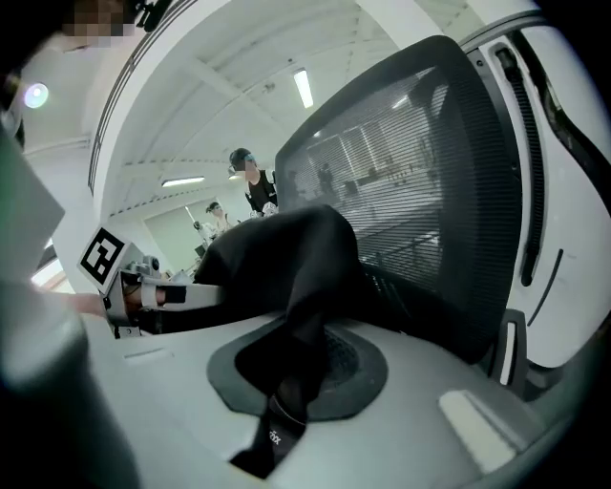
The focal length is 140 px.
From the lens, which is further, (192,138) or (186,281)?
(186,281)

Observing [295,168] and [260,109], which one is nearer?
[295,168]

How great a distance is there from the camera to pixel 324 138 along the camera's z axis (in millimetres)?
259

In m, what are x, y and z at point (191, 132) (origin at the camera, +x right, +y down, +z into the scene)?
(-1.958, -1.891, 1.763)

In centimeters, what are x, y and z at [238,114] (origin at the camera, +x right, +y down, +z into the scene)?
(-121.1, -233.0, 200.3)

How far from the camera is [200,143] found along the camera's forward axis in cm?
222.7

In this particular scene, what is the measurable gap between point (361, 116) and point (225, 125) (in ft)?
10.718

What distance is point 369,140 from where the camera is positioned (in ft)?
0.603

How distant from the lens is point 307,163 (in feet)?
1.028

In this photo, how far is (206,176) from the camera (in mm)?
3868

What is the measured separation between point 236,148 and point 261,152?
3.986 ft

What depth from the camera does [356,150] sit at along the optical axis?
209 millimetres

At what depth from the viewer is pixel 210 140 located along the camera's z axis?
7.747 feet

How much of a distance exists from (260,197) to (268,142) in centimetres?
367.9

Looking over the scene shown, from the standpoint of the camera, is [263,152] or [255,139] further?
[263,152]

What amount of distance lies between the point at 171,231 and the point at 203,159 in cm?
258.7

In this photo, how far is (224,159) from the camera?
3.573m
